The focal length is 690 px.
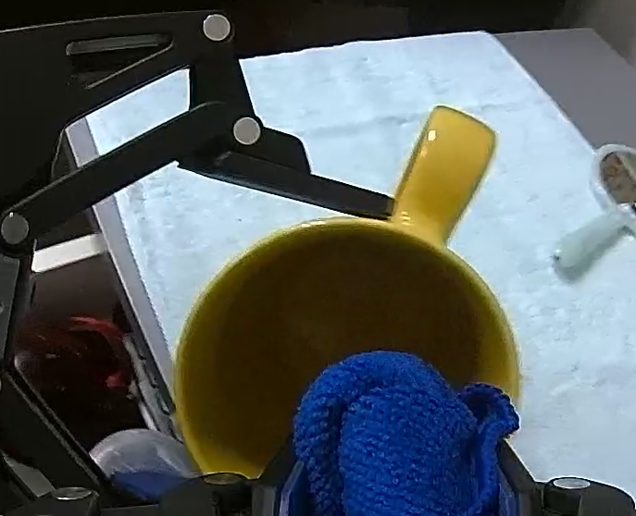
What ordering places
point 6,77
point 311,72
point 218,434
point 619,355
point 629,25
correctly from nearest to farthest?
1. point 6,77
2. point 218,434
3. point 619,355
4. point 311,72
5. point 629,25

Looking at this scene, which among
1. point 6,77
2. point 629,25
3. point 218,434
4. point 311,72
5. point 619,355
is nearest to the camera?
point 6,77

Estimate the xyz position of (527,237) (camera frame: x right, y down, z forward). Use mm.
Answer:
(115, -12, 372)

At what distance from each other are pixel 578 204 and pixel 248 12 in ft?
2.32

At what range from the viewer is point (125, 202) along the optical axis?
1.090 feet

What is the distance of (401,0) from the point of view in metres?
0.89

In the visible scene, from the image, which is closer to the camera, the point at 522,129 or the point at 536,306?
the point at 536,306

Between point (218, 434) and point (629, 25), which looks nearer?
point (218, 434)

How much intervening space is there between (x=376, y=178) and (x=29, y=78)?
245 mm

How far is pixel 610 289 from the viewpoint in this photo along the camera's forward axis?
36.1cm

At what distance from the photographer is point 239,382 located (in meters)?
0.19

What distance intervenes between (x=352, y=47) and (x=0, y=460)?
14.06 inches

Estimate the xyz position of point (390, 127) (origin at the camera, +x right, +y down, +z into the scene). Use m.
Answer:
(0.042, -0.077, 0.405)

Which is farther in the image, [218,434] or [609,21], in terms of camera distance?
[609,21]

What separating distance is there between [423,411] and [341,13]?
81.3 cm

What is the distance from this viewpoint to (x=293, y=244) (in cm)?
17.8

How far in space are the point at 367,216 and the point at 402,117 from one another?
0.764 feet

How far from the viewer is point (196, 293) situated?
310 mm

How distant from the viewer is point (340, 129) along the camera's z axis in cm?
39.5

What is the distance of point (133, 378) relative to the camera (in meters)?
0.31

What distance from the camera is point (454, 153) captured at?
0.608ft

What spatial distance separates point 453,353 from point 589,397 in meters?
0.16

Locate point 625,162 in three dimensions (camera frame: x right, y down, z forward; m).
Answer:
(0.204, -0.066, 0.431)
